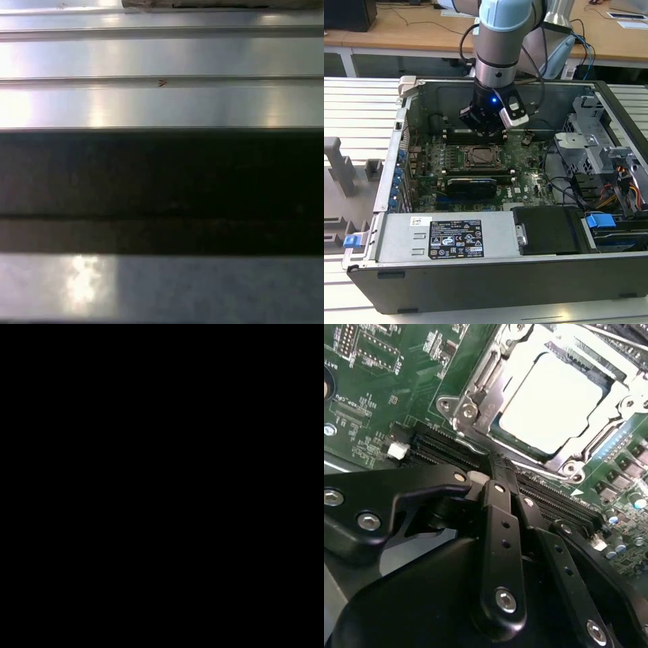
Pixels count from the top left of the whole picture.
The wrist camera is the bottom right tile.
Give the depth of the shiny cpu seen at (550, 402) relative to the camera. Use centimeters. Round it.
Depth: 14 cm.
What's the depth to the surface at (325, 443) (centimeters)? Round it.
Estimated at 16 cm.
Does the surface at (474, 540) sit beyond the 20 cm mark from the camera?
No.
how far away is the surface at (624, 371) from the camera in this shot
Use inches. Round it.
Its depth is about 5 in.
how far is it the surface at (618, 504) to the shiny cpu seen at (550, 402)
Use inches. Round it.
Around 4 in, point to point.
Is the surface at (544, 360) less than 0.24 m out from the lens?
Yes.
